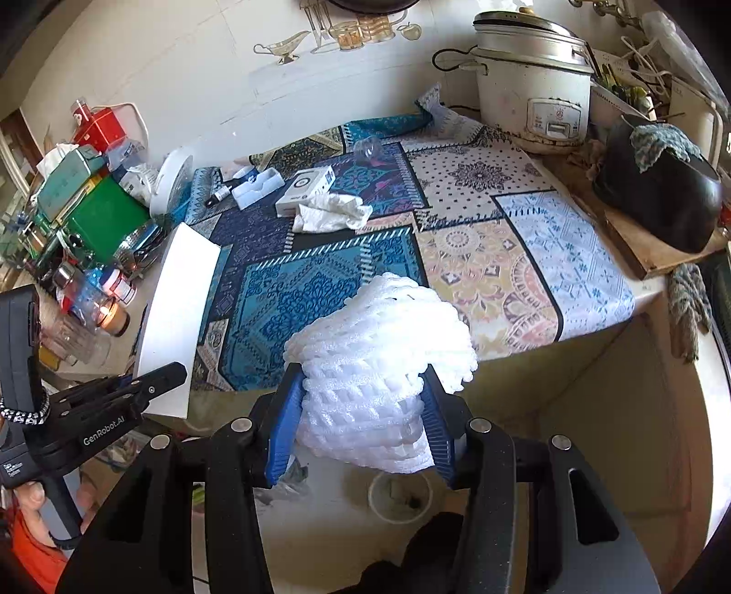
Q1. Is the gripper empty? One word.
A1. No

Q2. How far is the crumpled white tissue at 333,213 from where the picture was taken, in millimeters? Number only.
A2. 401

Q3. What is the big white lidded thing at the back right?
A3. It looks like a rice cooker or electric cooking pot.

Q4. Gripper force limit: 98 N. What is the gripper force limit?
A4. The gripper force limit is 98 N.

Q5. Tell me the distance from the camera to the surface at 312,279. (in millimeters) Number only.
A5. 357

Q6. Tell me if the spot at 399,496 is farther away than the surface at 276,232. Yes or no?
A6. yes

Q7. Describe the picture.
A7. A black gripper holds a bundle of white foam netting in front of a counter with a patchwork-patterned cloth, with a white cooker, a black pot and assorted kitchen clutter around it.

